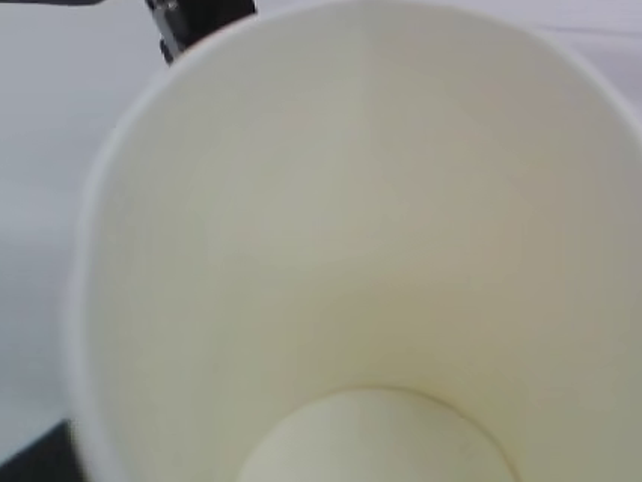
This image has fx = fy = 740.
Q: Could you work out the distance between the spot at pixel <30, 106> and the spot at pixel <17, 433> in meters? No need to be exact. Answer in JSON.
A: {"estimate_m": 0.19}
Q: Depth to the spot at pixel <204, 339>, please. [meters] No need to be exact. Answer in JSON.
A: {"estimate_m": 0.11}
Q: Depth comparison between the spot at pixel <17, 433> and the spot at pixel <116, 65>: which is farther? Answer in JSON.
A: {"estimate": "spot at pixel <116, 65>"}
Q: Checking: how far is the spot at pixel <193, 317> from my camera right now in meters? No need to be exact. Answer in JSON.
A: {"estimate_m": 0.10}
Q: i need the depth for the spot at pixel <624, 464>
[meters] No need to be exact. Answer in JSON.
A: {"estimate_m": 0.08}
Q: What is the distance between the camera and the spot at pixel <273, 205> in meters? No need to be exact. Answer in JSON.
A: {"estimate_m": 0.10}
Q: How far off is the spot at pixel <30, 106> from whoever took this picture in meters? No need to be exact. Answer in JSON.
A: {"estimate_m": 0.36}
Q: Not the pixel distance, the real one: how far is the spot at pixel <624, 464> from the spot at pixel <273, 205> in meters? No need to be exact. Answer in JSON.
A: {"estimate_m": 0.05}
